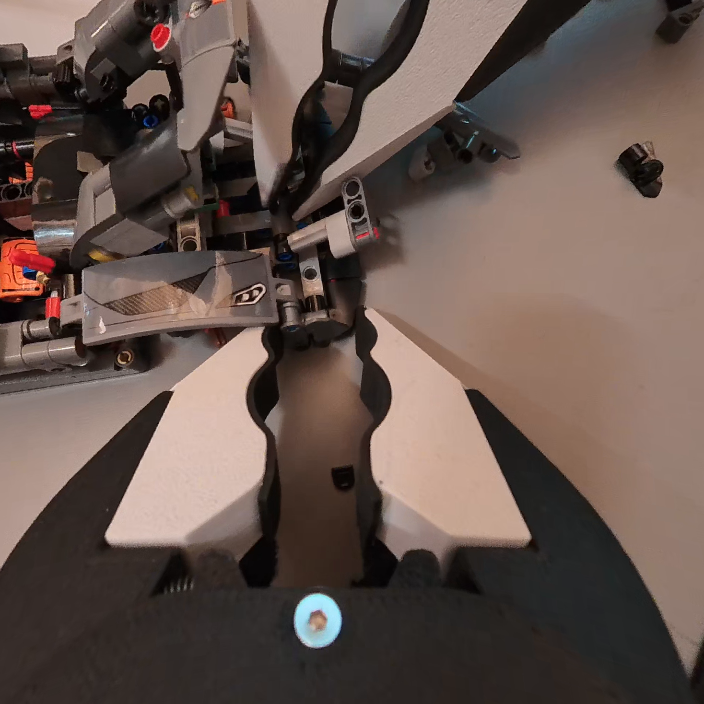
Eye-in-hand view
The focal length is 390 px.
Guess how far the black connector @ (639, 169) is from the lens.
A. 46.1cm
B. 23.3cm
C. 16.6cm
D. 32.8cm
C
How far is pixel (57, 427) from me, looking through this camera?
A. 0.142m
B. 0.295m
A
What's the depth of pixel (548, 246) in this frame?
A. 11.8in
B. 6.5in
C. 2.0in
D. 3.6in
B
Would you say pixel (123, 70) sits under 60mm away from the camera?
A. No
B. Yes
A
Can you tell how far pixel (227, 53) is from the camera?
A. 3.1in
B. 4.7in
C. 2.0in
A
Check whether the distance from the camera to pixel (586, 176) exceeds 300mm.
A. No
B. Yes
A
